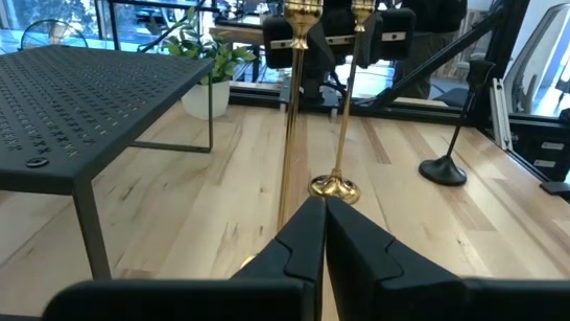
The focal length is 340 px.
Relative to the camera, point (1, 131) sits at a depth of 22 cm.
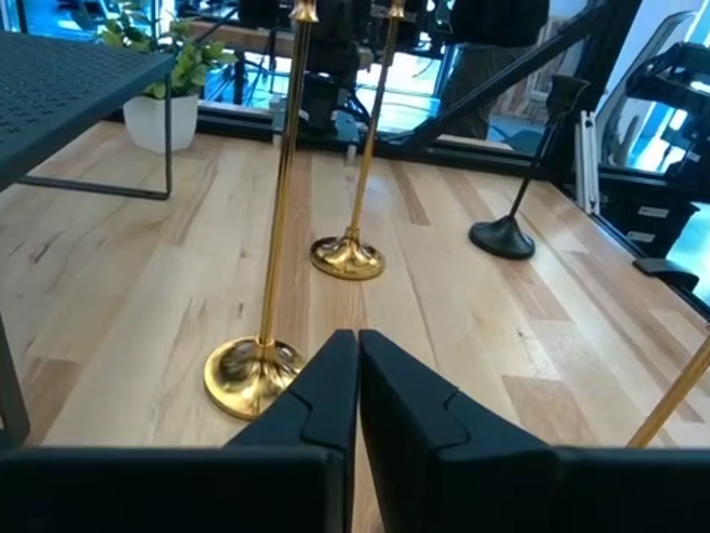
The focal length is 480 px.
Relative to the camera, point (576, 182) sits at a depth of 73 cm.
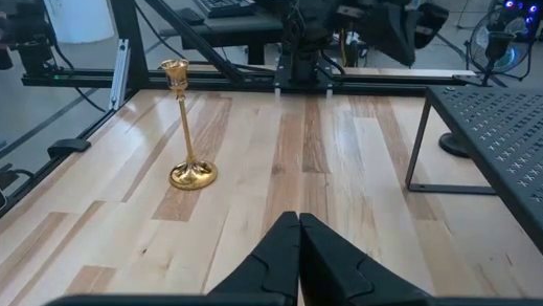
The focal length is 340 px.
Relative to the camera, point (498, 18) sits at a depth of 318 cm.
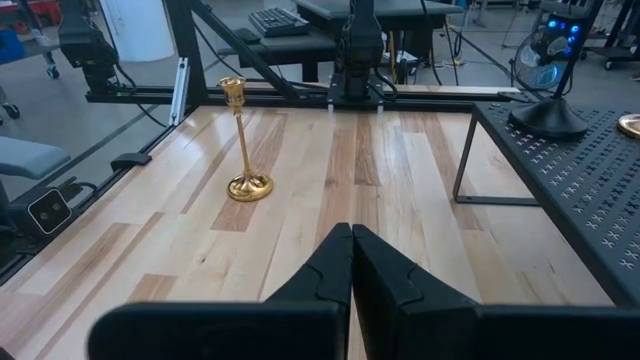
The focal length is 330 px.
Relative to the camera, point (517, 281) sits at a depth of 33 cm.
